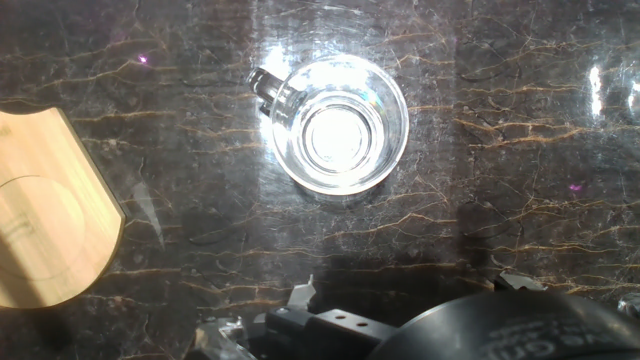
Pixel (525, 71) sits 42.1 cm from the camera.
Pixel (583, 224) sits 42.4 cm from the camera.
Pixel (76, 273) sits 42.2 cm from the camera.
Pixel (559, 213) sits 42.4 cm from the camera.
Pixel (513, 104) sits 42.2 cm from the camera.
Pixel (258, 261) sits 42.7 cm from the camera.
From the viewpoint of this photo, pixel (12, 26) is 42.3 cm away.
